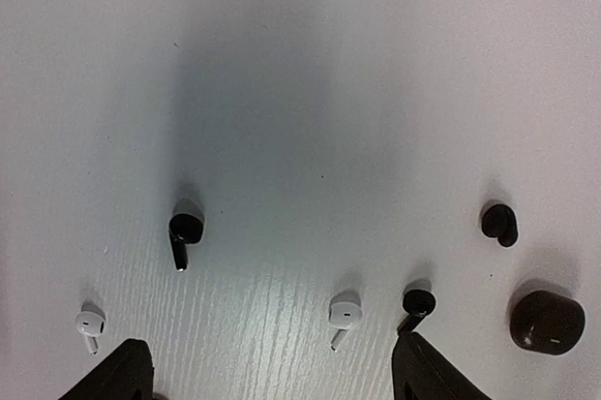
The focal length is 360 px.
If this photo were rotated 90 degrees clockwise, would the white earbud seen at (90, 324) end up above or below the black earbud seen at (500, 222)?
above

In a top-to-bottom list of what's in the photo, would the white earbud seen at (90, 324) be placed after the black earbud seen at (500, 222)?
yes

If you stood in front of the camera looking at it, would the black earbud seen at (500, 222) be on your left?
yes

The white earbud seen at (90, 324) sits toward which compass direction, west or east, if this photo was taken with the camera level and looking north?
west

